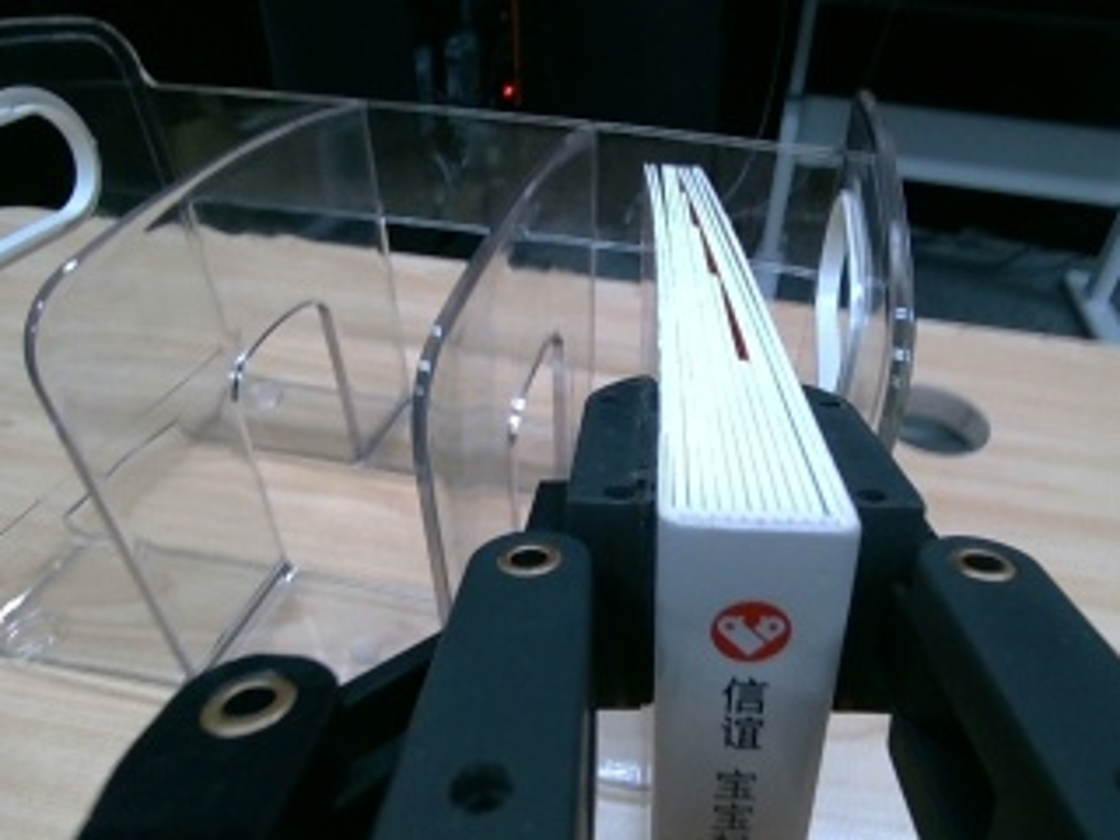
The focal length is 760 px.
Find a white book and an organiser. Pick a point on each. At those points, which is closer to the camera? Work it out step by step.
White book: pixel (757, 516), depth ≈ 7.1 cm
Organiser: pixel (190, 414), depth ≈ 19.1 cm
Depths: 7.1 < 19.1
Closer: white book
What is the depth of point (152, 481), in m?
0.179
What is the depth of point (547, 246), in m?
0.205
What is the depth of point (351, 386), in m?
0.272
